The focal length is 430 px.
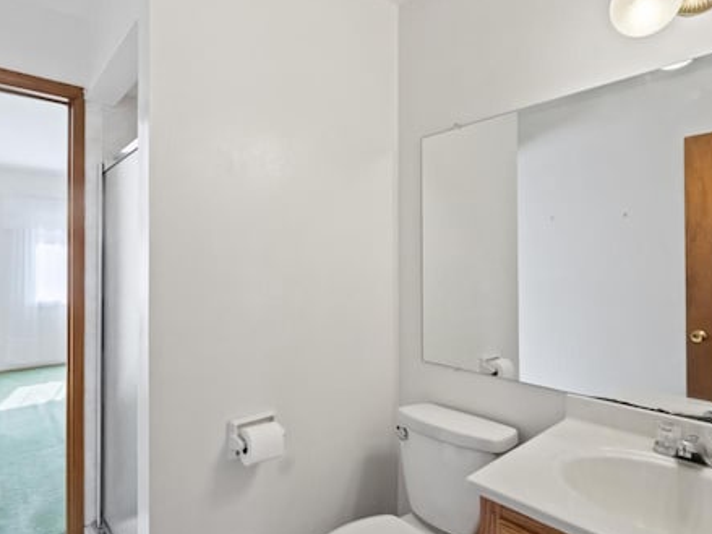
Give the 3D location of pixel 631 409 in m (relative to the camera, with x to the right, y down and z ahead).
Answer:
(0.76, 0.39, 1.21)

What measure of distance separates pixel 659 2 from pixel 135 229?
1.73 meters

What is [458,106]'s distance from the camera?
1643 mm

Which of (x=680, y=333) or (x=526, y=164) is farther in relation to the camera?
(x=526, y=164)

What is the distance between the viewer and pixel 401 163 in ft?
6.12

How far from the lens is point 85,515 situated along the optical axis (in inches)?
80.6

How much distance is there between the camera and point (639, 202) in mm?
1220

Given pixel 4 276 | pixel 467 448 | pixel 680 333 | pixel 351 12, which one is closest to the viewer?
pixel 680 333

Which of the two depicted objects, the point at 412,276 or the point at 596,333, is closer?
the point at 596,333

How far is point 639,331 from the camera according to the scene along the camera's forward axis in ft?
4.02

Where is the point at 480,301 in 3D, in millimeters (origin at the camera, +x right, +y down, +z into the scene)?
(453, 123, 1585)

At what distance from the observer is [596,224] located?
51.2 inches

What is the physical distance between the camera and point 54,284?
5330 millimetres

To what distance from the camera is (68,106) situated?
79.8 inches

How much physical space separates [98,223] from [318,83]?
1.31 metres

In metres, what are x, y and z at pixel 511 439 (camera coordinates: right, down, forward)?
(0.48, 0.53, 1.36)

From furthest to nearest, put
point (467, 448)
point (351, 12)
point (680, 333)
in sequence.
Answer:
point (351, 12), point (467, 448), point (680, 333)

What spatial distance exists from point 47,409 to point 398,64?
4101 millimetres

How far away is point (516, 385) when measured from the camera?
1.46m

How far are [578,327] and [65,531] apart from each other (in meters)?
2.49

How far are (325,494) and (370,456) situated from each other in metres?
0.24

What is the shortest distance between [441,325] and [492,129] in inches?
29.3
